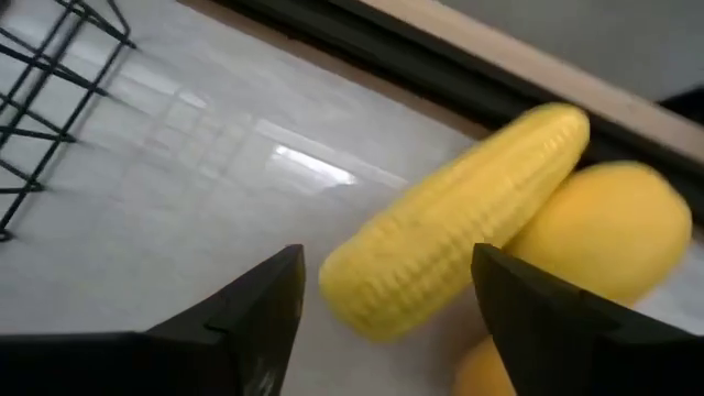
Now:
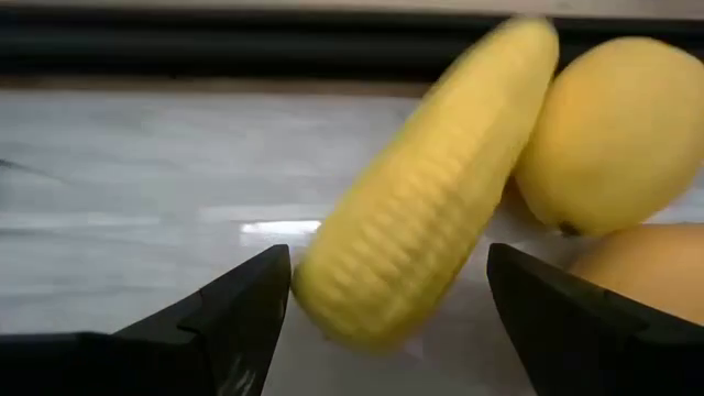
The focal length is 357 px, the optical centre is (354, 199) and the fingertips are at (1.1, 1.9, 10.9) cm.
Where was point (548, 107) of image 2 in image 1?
[552, 201]
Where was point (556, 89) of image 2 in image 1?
[564, 190]
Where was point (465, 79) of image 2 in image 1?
[506, 142]
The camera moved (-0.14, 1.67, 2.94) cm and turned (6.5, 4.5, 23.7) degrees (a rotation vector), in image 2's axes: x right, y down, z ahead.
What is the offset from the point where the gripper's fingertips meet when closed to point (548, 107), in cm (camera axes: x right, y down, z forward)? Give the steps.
Match in image 1: (552, 201)
Lens distortion: small
Without the rotation = (552, 201) rotated by (-6.5, -4.5, -23.7) degrees = (510, 169)
Parallax in y = 169 - 107 = 62 px
Pixels from centre = 169 - 199 = -30 px
Depth = (focal length * move down - pixels from centre * move ahead) / parallax = (357 * 1.67 - (-30) * 2.94) / 62 = (596.19 - (-88.2)) / 62 = 684.39 / 62 = 11.0 cm
Right of the camera = (x - centre x) * depth / focal length = (548 - 354) * 11.0 / 357 = 6.0 cm
Down from the camera = (y - centre y) * depth / focal length = (107 - 199) * 11.0 / 357 = -2.8 cm
From the fingertips = (right, down, depth) - fingertips = (6.0, -2.8, 11.0) - (1.1, 1.9, 10.9) = (4.9, -4.7, 0.1) cm
Between the fingers? no
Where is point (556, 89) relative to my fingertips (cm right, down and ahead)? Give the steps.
Match in image 1: (564, 190)
Lens distortion: small
Without the rotation = (564, 190) rotated by (-6.5, -4.5, -23.7) degrees = (515, 155)
Parallax in y = 155 - 89 = 66 px
Pixels from centre = 155 - 199 = -44 px
Depth = (focal length * move down - pixels from centre * move ahead) / parallax = (357 * 1.67 - (-44) * 2.94) / 66 = (596.19 - (-129.36)) / 66 = 725.55 / 66 = 11.0 cm
Right of the camera = (x - centre x) * depth / focal length = (556 - 354) * 11.0 / 357 = 6.2 cm
Down from the camera = (y - centre y) * depth / focal length = (89 - 199) * 11.0 / 357 = -3.4 cm
From the fingertips = (right, down, depth) - fingertips = (6.2, -3.4, 11.0) - (1.1, 1.9, 10.9) = (5.1, -5.3, 0.1) cm
Between the fingers? no
